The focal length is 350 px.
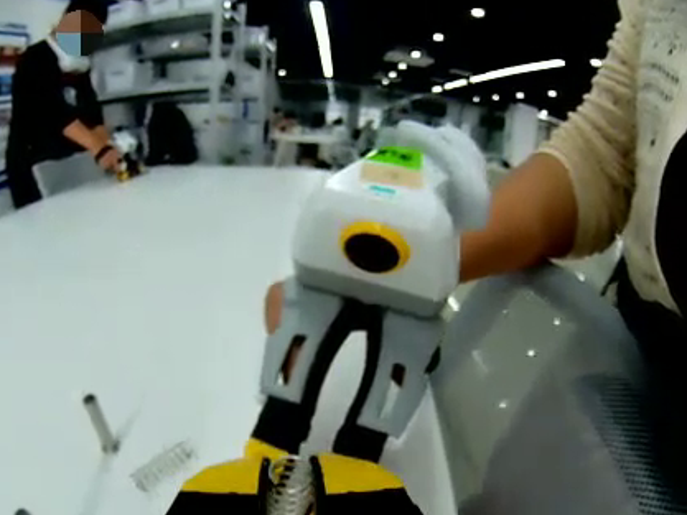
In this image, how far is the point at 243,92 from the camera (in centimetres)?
296.9

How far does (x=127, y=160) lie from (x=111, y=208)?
544mm

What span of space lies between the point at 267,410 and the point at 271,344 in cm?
3.2

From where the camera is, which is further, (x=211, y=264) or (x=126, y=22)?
(x=126, y=22)

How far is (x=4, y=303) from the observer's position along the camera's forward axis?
1.099 feet

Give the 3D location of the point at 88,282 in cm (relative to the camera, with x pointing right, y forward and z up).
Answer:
(-38.8, 43.2, -3.0)

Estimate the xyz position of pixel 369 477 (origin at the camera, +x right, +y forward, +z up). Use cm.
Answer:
(1.0, 8.3, -6.1)

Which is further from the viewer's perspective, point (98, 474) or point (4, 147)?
point (4, 147)

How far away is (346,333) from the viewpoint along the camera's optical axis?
6.88 inches

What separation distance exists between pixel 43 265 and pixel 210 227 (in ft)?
1.182

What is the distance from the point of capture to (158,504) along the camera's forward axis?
0.170m

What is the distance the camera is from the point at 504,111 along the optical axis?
18.228 ft

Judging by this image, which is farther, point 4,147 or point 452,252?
point 4,147

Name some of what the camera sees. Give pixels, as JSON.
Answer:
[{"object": "cream knit sleeve", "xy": [605, 106]}]

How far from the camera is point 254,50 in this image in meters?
2.824

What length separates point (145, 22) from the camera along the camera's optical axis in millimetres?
1718

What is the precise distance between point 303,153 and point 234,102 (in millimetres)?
3022

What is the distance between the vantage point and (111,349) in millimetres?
308
